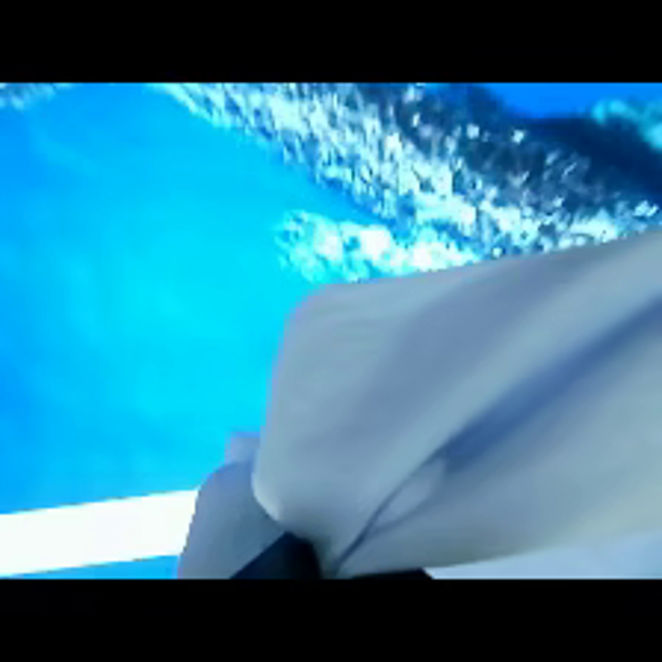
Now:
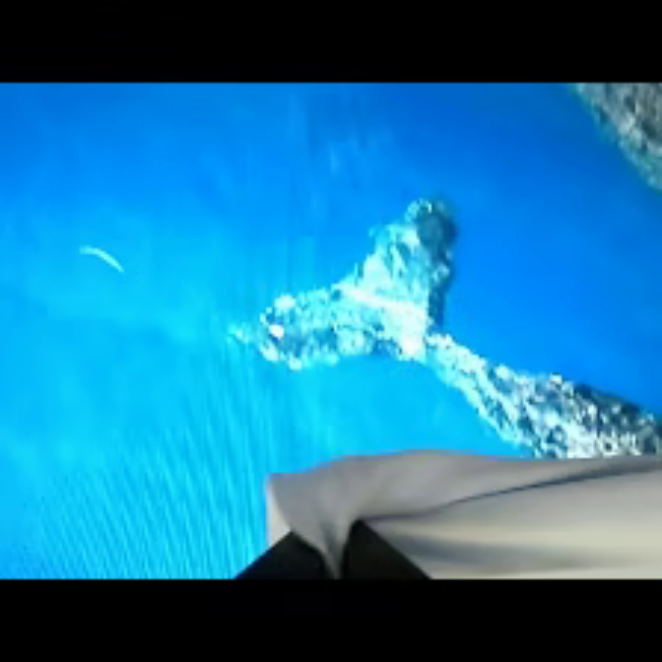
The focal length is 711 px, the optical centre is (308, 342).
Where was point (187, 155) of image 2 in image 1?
out of view
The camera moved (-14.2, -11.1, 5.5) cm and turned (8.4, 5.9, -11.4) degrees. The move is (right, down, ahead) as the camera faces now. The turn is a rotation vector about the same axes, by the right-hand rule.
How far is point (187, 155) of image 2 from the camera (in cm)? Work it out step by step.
Match in image 1: out of view, so can't triangulate
Estimated depth ≈ 29.6 cm
